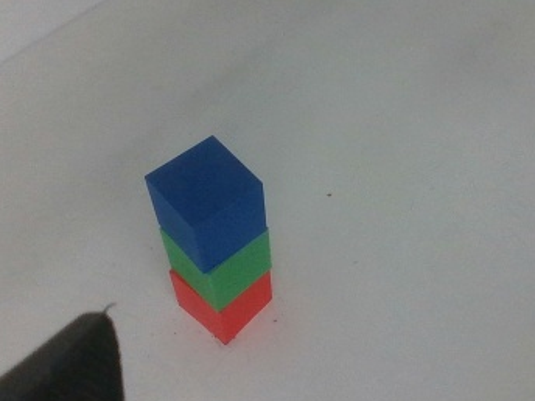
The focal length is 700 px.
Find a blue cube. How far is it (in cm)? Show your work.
Pixel: (206, 191)
Opposite edges: (177, 157), (241, 247)
Span in the image = sqrt((241 - 177)^2 + (247 - 157)^2) = 110 px
True span ≈ 6.9 cm
Distance = focal length * true span / span in the image = 700 * 6.9 / 110 = 43.9 cm
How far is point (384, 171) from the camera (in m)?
0.598
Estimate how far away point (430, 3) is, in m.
0.724
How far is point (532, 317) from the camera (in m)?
0.517
